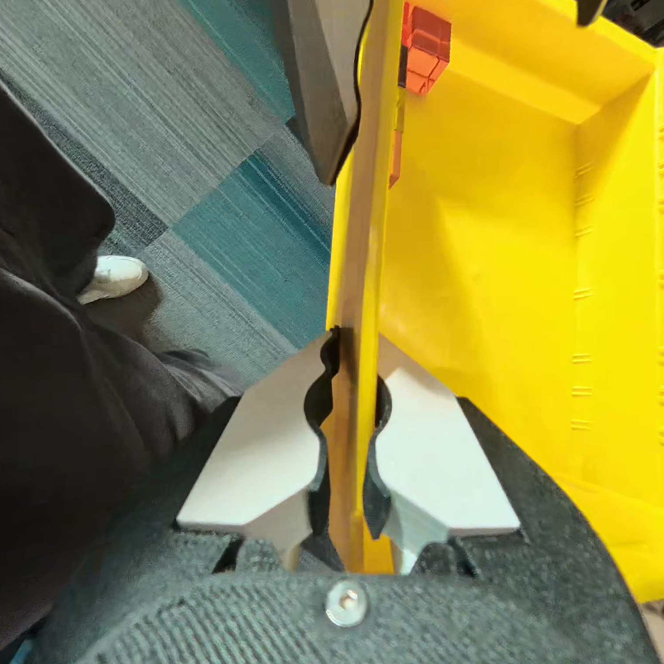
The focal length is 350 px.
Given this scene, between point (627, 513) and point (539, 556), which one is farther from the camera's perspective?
point (627, 513)

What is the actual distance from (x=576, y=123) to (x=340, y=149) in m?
0.248

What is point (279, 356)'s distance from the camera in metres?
1.107

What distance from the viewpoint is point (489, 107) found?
24.1 cm

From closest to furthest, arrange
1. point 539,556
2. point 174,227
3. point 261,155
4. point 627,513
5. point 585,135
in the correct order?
1. point 539,556
2. point 627,513
3. point 585,135
4. point 174,227
5. point 261,155

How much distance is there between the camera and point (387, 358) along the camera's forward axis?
109 mm

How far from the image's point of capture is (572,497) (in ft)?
0.655

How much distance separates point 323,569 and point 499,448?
124.6cm

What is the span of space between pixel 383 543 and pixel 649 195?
257 millimetres

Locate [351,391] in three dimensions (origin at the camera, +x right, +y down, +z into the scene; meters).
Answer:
(0.006, 0.019, 0.109)

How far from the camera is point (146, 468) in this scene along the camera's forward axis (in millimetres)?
276

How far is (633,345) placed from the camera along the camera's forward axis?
0.687 ft

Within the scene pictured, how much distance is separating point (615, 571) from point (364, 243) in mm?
93

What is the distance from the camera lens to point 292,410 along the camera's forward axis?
8.9cm

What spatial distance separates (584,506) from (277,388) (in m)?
0.202

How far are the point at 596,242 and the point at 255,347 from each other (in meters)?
0.948

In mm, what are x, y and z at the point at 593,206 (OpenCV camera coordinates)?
(183, -86, 246)

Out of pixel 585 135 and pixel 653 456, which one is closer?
pixel 653 456

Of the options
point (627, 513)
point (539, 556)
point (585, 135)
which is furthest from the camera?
point (585, 135)

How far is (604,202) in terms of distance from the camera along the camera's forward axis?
0.240 m

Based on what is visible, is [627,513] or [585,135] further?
[585,135]

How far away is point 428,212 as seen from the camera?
0.219 m

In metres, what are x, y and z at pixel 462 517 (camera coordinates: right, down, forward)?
(0.024, 0.034, 0.061)
